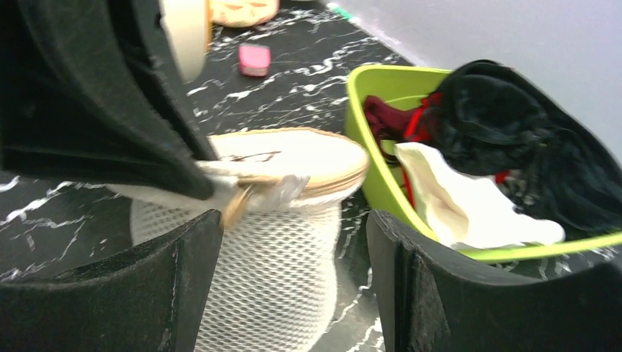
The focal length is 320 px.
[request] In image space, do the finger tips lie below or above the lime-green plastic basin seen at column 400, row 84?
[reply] below
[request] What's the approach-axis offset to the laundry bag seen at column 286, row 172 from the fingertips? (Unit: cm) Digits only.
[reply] 1.9
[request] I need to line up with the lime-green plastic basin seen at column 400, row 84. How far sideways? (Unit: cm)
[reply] right by 13.9
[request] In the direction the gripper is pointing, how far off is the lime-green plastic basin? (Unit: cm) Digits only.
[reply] 30.2
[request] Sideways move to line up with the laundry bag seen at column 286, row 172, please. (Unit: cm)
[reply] left by 0.4
